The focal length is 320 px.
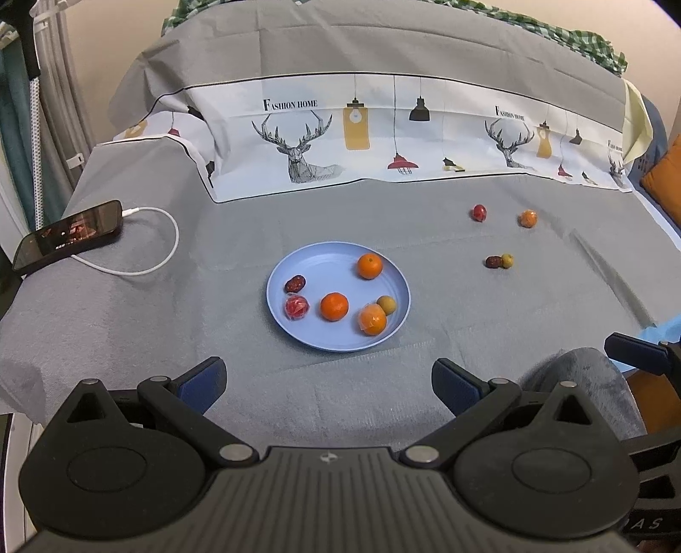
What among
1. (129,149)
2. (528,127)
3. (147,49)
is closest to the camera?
(129,149)

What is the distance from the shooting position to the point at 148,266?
325 mm

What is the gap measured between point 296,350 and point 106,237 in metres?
0.27

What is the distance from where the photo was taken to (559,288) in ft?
1.55

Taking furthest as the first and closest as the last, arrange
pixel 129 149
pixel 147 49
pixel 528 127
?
pixel 528 127 > pixel 147 49 > pixel 129 149

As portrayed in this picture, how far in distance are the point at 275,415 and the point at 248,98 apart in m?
0.64

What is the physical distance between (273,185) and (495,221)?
1.578ft

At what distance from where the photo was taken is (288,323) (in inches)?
16.34

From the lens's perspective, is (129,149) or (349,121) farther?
(349,121)

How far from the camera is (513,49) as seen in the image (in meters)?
0.59

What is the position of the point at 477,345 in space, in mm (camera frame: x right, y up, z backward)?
(202, -86, -401)

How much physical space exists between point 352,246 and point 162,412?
44.3cm

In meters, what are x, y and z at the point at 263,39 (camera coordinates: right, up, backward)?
(-0.155, 0.552, -0.548)

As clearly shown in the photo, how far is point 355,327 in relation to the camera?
418mm

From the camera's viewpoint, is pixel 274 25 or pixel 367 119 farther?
pixel 367 119

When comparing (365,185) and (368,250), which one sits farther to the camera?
(365,185)

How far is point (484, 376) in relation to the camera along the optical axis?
36.9 centimetres

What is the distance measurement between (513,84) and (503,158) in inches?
9.20

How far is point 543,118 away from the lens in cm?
71.0

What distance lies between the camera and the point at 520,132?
734 millimetres

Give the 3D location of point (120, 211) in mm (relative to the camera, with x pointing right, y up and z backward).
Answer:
(-255, 87, -313)

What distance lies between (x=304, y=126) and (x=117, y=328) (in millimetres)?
610

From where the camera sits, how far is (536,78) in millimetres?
638
